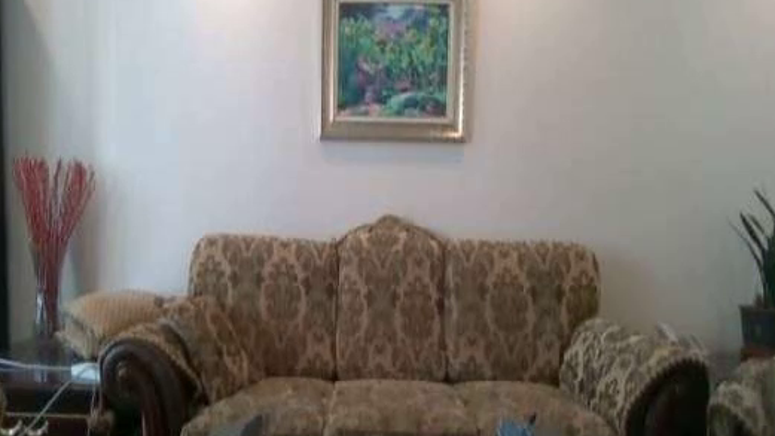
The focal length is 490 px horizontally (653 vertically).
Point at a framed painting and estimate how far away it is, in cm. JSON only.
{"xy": [393, 31], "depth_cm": 266.7}
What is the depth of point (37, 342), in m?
2.540
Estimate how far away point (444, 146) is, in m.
2.709
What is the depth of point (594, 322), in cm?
228.2
